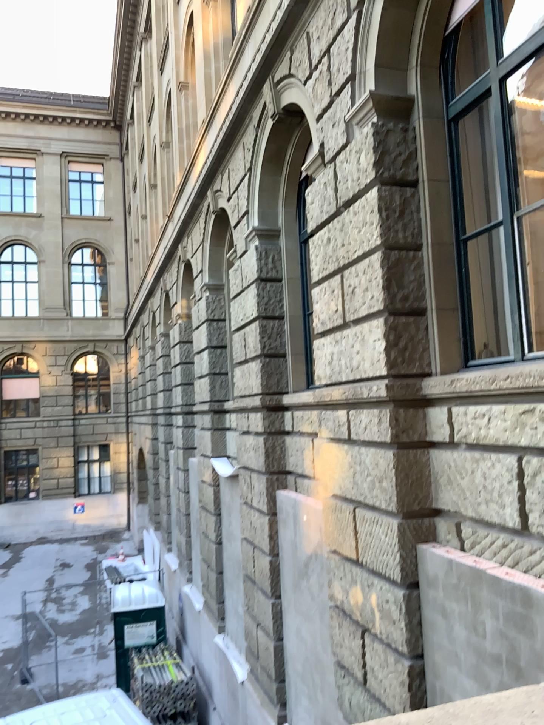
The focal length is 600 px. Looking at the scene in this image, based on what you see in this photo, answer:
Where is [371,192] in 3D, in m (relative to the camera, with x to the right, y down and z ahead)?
(0.79, -1.28, 4.78)

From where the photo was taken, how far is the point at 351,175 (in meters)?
4.93

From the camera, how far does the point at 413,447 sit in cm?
454

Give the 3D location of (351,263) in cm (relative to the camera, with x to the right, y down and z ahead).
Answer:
(65, -74, 489)

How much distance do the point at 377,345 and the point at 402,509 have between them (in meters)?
1.27

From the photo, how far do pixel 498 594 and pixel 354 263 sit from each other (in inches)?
103

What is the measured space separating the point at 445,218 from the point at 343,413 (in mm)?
1744

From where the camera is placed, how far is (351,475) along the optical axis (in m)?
4.92

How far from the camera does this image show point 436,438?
174 inches

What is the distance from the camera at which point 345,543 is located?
4930 mm

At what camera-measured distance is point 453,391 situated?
14.0 ft

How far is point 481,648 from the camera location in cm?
365

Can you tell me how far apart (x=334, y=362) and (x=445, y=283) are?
107cm

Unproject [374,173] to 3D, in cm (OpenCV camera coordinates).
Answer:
(81, -143, 476)

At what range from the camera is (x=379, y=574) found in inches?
187

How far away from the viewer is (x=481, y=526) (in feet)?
12.9
